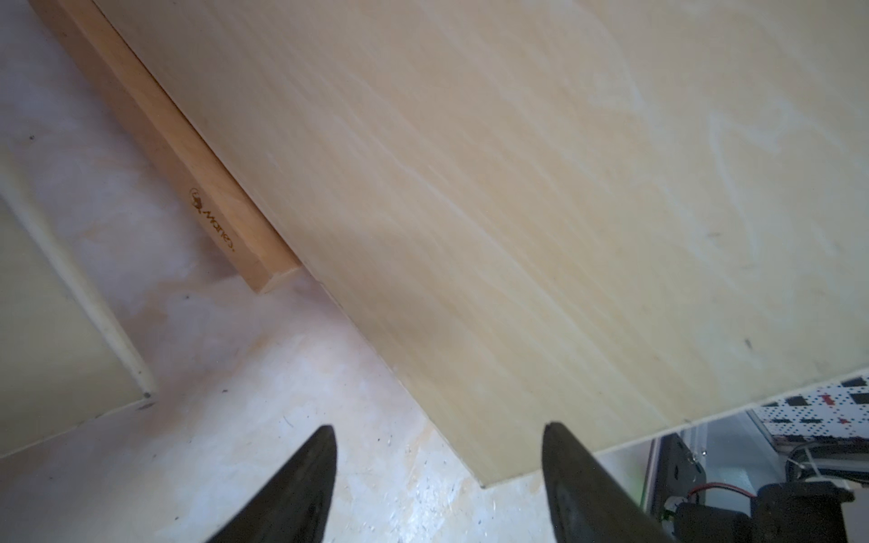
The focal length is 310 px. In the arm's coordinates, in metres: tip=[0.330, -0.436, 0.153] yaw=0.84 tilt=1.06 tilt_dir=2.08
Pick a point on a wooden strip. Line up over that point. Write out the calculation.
Wooden strip: at (146, 111)
Going straight down, the gripper lands at: (335, 445)
Gap right in the picture ≈ -0.141 m
Gap up in the picture ≈ 0.151 m
Picture right, in the arm's axes = (cos(yaw), sin(yaw)) = (cos(0.84), sin(0.84)) = (0.667, 0.745)
Picture up, in the arm's axes = (-sin(yaw), cos(yaw)) = (-0.745, 0.667)
Move = gap right × picture right + gap up × picture up = -0.141 × (0.667, 0.745) + 0.151 × (-0.745, 0.667) = (-0.207, -0.004) m
Goal = tip + move = (0.330, -0.436) + (-0.207, -0.004) = (0.123, -0.440) m
Distance to move = √((-0.207)² + (-0.004)²) = 0.207 m
Already lined up (within 0.02 m)? 0.207 ≥ 0.02, so no
